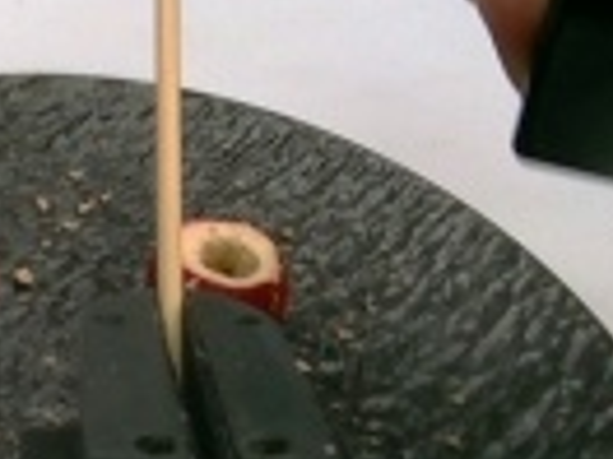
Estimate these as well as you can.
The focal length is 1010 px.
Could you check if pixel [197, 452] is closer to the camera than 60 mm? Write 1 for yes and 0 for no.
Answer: 0
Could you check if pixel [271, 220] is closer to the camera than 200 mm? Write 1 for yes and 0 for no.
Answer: 0
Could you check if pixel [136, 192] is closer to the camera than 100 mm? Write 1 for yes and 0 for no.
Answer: 0
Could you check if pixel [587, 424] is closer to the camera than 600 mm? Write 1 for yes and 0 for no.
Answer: 1
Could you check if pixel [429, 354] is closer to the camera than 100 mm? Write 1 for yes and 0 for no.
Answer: 0
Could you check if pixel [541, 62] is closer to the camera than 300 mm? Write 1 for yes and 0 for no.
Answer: 1
